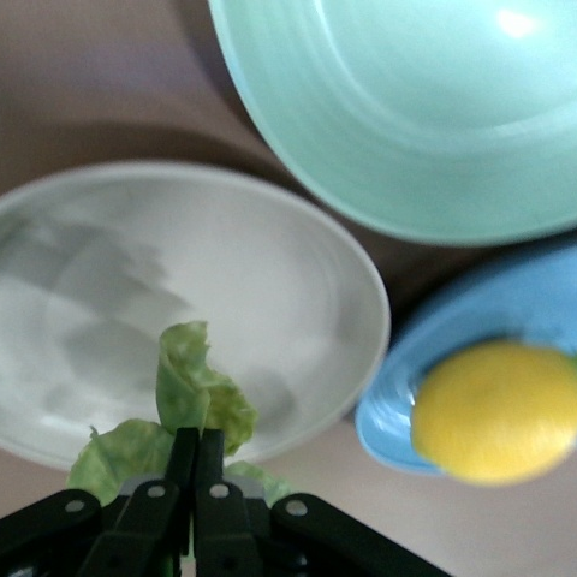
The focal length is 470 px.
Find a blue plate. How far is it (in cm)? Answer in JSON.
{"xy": [543, 295], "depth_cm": 21.0}
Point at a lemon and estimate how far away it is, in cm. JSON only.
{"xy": [498, 414], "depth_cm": 22.1}
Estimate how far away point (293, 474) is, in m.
0.335
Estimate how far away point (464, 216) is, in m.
0.161
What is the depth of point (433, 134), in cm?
15.5
